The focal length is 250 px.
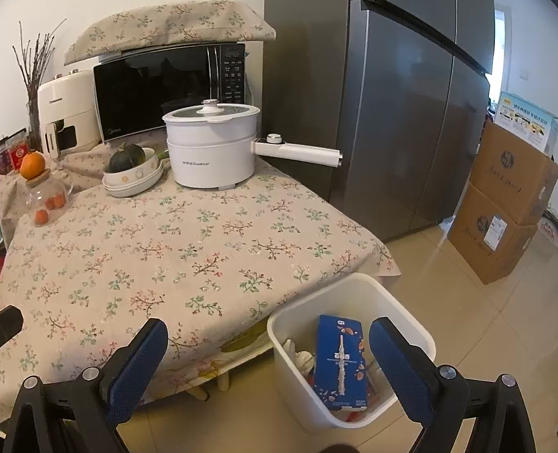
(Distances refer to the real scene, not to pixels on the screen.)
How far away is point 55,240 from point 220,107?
51.4 cm

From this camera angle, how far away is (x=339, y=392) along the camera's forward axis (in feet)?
1.047

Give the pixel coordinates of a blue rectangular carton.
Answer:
[341,362]

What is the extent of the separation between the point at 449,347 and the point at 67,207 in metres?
1.182

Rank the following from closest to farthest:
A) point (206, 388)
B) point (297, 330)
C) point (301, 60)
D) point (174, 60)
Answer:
point (297, 330) < point (206, 388) < point (174, 60) < point (301, 60)

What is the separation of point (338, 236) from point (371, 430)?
45.3cm

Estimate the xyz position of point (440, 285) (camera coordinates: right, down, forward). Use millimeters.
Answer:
(604, 203, 775)

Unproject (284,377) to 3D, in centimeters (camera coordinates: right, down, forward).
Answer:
(1.2, 24.4, 35.3)

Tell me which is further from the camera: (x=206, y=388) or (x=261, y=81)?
(x=261, y=81)

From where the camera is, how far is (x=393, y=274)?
45.3 centimetres

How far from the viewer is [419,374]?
0.063 meters

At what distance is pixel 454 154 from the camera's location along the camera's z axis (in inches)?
32.18

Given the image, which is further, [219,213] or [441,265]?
[441,265]

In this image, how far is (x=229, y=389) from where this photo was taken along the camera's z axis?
47.5 cm

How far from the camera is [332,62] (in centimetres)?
55.2

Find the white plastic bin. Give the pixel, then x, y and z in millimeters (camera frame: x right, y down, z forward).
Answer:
[406,321], at (222, 159, 368)

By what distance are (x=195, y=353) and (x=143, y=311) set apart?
9.1 centimetres

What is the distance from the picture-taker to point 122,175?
1.647 ft

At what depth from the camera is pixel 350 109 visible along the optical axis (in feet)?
1.821
